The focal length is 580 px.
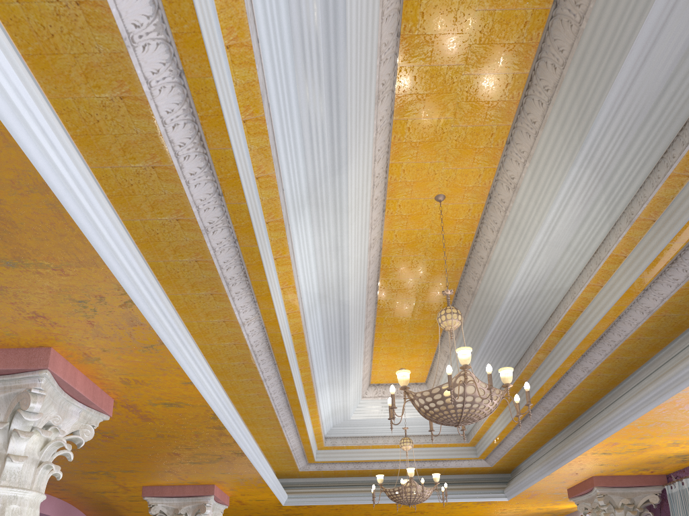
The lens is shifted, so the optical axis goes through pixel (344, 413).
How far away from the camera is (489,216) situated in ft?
16.9

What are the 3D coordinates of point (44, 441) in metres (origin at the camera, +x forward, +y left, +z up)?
(4.09, 2.13, -0.20)

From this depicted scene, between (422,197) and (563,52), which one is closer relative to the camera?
(563,52)

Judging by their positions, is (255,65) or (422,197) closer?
(255,65)

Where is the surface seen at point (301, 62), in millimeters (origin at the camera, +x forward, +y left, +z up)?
(3159, 234, 1925)

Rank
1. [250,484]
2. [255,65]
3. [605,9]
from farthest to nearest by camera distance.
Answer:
[250,484] → [605,9] → [255,65]

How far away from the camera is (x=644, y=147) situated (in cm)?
371

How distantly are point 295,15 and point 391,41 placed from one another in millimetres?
853

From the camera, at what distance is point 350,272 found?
5275 millimetres

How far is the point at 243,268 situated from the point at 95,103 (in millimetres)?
1597

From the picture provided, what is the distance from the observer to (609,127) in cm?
368

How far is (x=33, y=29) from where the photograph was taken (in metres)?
2.29

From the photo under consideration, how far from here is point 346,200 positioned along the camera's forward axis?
4.30m

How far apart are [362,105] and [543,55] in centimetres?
119

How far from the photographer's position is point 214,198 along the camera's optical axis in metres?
3.37

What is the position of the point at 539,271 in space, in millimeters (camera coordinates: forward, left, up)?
(5262, -1779, 1295)

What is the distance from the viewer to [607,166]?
13.0ft

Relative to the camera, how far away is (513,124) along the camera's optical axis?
4.24 m

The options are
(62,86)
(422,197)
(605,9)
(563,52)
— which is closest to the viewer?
(62,86)

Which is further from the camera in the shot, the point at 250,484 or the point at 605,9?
the point at 250,484

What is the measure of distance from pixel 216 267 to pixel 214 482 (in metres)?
4.74

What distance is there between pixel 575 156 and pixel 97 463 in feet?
19.5

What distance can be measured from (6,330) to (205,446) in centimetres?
293
